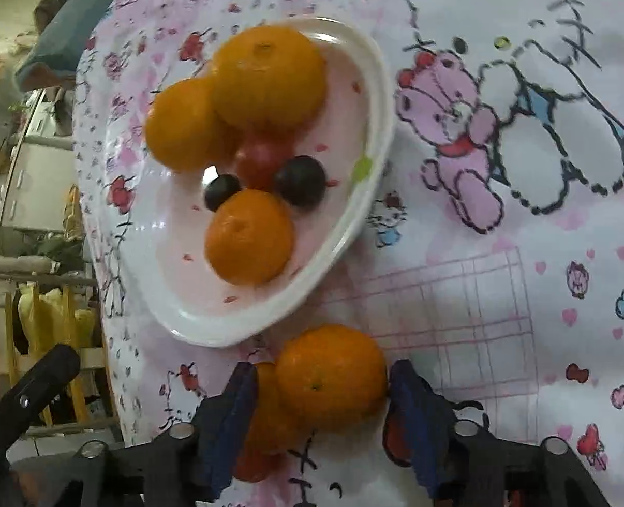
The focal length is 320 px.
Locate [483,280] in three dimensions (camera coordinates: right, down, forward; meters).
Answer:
(0.057, 0.008, 0.095)

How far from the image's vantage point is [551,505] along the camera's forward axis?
0.124 ft

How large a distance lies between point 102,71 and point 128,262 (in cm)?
33.5

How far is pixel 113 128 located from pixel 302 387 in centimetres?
36.2

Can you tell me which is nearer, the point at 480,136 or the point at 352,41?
the point at 480,136

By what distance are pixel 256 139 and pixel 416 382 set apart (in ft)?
0.42

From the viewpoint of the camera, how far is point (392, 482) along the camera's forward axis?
10.1 centimetres

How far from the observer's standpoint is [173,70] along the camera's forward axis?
10.48 inches

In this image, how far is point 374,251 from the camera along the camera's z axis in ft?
0.41

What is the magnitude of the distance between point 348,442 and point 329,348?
0.05m

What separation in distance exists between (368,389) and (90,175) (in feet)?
1.48

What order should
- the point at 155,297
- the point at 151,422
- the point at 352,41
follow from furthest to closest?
the point at 151,422 > the point at 155,297 > the point at 352,41

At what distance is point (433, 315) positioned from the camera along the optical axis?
10.6 centimetres

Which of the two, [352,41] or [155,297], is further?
[155,297]

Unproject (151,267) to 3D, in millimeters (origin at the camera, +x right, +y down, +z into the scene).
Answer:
(-108, 7, 197)

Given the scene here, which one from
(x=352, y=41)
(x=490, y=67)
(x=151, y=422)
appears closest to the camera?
(x=490, y=67)

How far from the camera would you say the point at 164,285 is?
187 millimetres

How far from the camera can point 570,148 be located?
0.247 ft

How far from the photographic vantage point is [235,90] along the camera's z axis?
13.7cm

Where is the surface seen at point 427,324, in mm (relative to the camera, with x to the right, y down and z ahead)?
(41, 25, 106)

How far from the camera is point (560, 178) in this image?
7.9 cm

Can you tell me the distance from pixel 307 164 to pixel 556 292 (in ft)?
0.36

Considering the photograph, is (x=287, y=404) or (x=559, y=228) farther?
(x=287, y=404)
